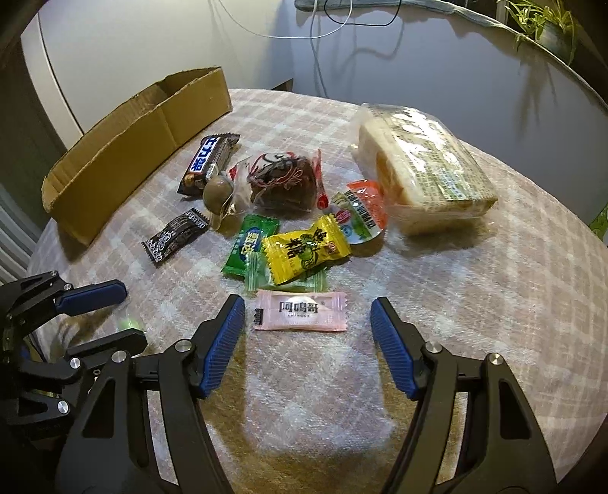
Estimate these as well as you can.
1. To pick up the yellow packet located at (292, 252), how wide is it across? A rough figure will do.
about 23 millimeters
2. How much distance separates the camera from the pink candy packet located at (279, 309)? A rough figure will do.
about 121 millimeters
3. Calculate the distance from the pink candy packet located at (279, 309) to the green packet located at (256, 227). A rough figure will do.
about 56 millimeters
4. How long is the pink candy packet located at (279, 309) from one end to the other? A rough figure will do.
about 48 millimeters
